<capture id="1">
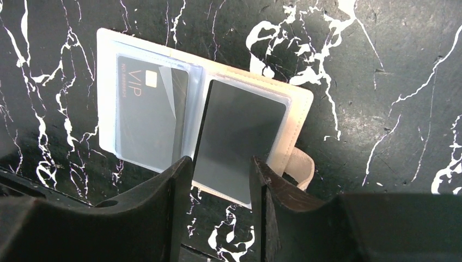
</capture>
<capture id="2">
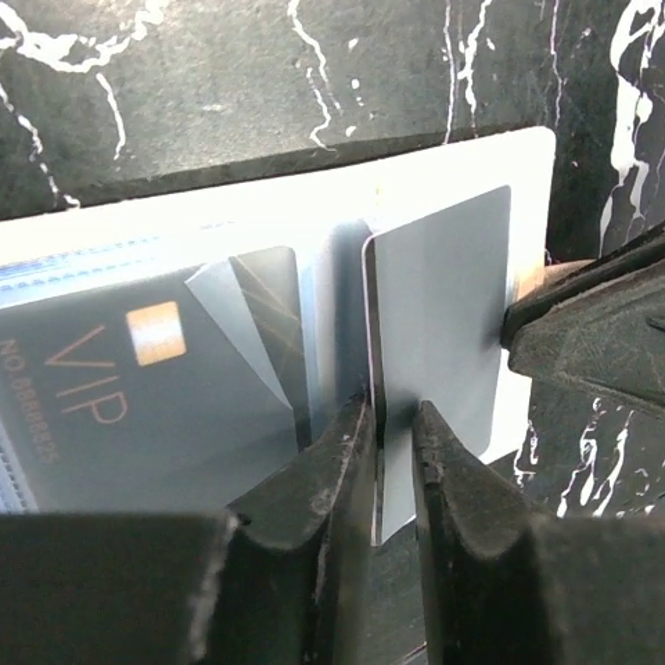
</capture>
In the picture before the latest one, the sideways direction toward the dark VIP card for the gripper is left.
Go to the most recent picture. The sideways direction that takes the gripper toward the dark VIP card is left.
